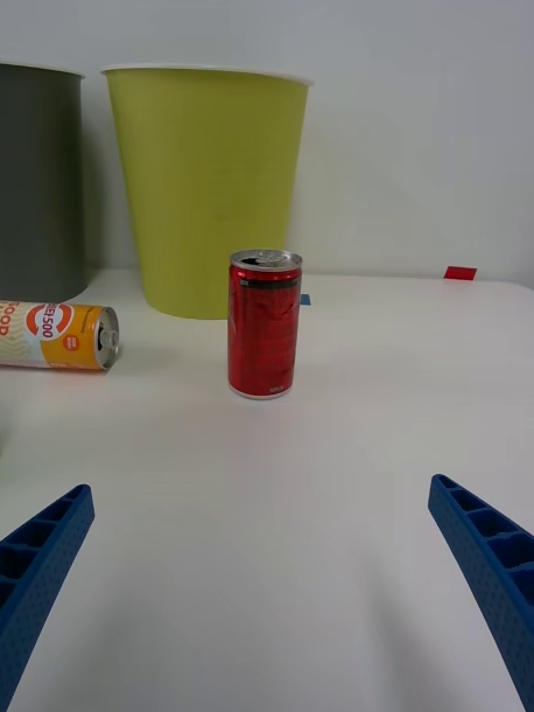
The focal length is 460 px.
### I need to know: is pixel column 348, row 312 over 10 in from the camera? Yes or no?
yes

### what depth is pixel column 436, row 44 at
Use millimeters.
Pixel column 436, row 44 sits about 528 mm away.

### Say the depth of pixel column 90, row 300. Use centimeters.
53 cm.

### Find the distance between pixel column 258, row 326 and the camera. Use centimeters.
Maybe 32 cm.

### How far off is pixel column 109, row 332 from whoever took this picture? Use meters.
0.38 m or so.

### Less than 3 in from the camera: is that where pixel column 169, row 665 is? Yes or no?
no

